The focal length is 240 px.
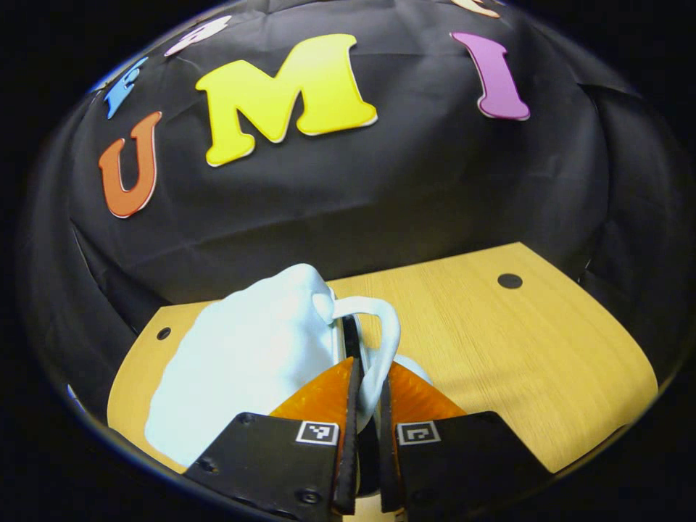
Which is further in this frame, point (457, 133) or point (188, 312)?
point (188, 312)

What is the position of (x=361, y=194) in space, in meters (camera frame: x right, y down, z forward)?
(0.023, -0.140, 0.411)

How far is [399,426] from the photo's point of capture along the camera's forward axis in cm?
6.3

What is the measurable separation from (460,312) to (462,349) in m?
0.084

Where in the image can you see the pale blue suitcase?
(251, 362)

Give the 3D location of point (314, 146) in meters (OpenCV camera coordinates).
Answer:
(-0.066, -0.231, 0.360)

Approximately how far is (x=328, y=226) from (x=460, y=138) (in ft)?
1.092

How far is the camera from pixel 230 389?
0.115 m

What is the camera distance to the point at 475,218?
444mm

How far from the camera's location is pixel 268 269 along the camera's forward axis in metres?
0.488

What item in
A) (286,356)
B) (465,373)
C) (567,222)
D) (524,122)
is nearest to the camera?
(286,356)

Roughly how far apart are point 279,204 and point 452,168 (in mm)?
346

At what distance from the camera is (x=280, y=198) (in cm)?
40.8

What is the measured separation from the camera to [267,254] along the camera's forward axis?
1.531ft

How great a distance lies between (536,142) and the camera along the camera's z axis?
1.092ft

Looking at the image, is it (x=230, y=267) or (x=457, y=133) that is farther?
(x=230, y=267)

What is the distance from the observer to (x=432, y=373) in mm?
266

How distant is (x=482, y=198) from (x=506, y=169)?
103mm

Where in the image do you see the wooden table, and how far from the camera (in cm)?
(527, 348), 24.2 cm
